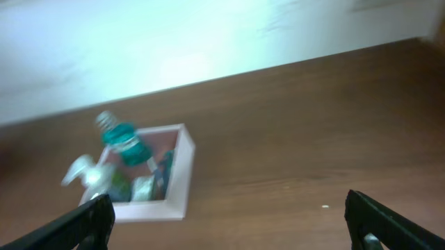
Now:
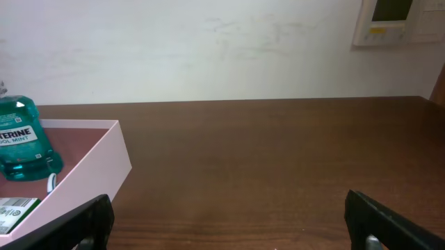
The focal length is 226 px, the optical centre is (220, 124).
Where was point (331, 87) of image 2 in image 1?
[333, 45]
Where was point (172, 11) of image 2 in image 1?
[189, 15]
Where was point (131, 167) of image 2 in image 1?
[195, 146]
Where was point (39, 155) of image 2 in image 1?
[141, 150]
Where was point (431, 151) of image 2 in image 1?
[404, 101]
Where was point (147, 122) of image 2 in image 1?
[191, 106]
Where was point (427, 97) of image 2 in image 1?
[427, 35]
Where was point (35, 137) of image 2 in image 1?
[137, 142]
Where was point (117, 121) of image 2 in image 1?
[182, 124]
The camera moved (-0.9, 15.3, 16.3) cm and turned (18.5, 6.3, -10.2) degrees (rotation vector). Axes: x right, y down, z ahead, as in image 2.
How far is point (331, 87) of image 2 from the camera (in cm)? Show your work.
Same point in image 1: (333, 45)
Lens distortion: small
Without the rotation = (333, 45) rotated by (-18.5, -6.3, 10.2) degrees = (304, 139)
Parallax in y = 139 - 87 = 52 px
Pixels from centre = 139 - 124 = 15 px
Depth = (focal length × move down - pixels from centre × move ahead) / parallax = (226 × 15.3 - 15 × 16.3) / 52 = (3457.8 - 244.5) / 52 = 3213.3 / 52 = 61.8 cm
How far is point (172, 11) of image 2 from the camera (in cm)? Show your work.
Same point in image 1: (189, 15)
Lens distortion: small
Without the rotation = (189, 15) rotated by (-18.5, -6.3, 10.2) degrees = (180, 89)
Parallax in y = 89 - 11 = 78 px
Pixels from centre = 89 - 124 = -35 px
Depth = (focal length × move down - pixels from centre × move ahead) / parallax = (226 × 15.3 - (-35) × 16.3) / 78 = (3457.8 - (-570.5)) / 78 = 4028.3 / 78 = 51.6 cm
